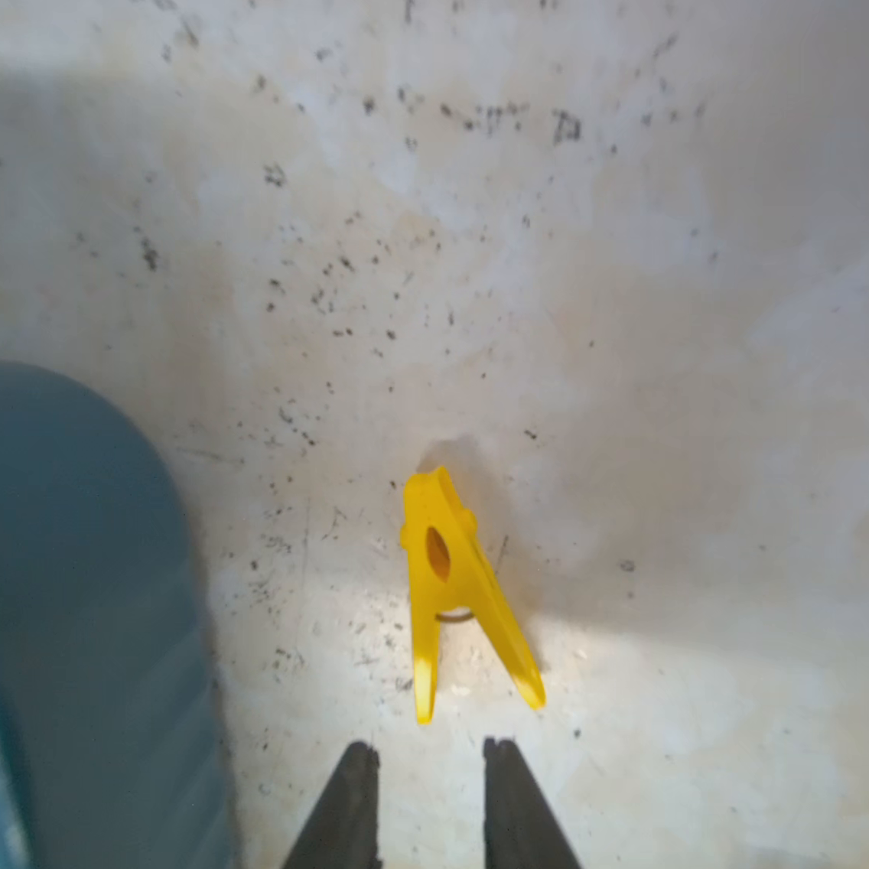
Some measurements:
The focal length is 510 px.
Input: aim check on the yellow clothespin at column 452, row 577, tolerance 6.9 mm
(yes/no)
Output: No
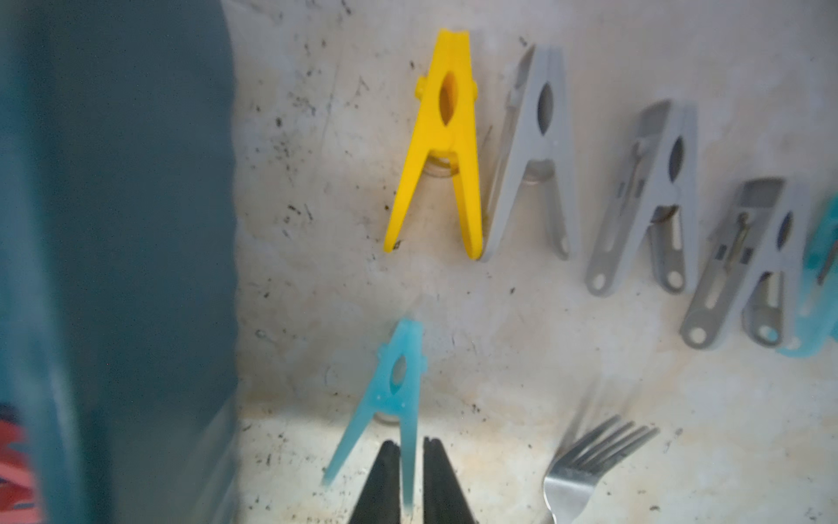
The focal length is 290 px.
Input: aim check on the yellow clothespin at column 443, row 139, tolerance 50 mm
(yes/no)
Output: No
